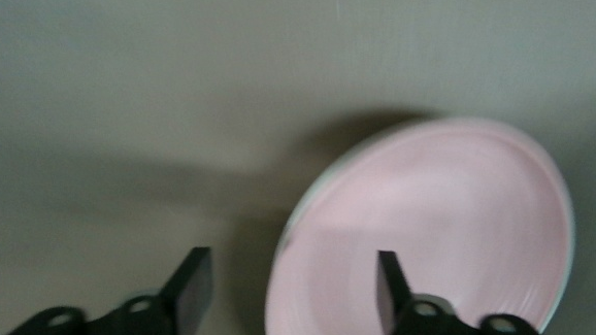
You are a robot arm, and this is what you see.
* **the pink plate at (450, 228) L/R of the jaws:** right
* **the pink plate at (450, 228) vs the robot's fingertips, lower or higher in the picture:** higher
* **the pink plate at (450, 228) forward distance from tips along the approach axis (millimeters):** 74
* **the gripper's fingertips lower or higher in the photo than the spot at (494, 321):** higher
